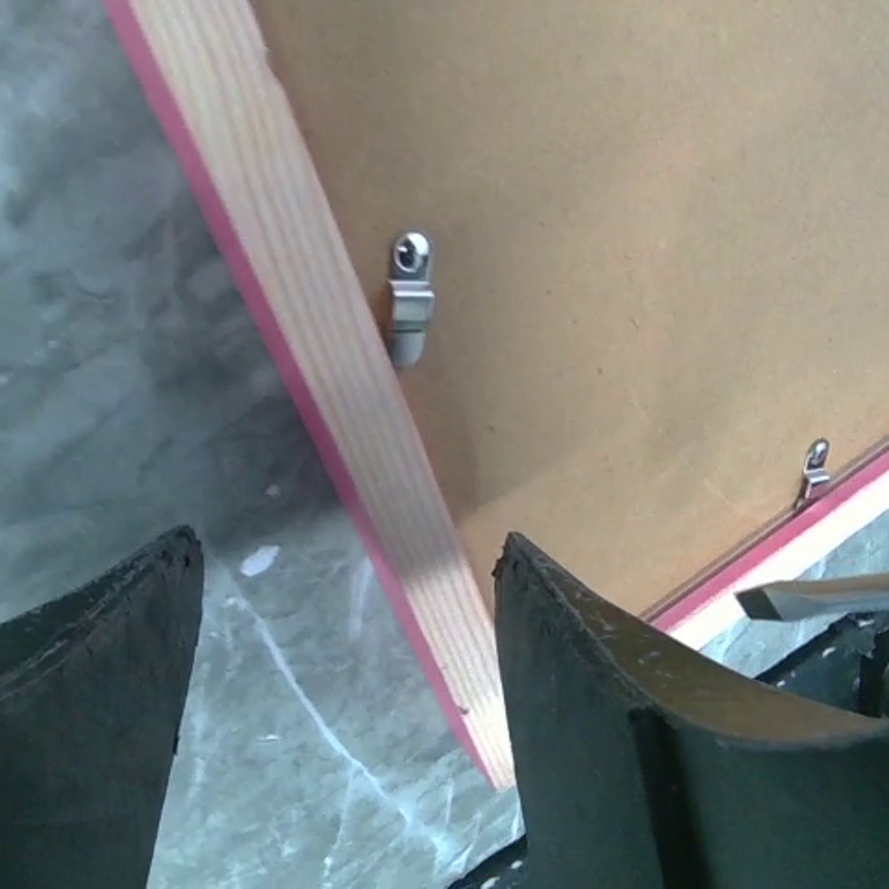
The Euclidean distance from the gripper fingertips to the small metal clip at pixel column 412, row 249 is 5 centimeters.
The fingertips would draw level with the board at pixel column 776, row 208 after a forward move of 7 centimeters.
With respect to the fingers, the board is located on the right.
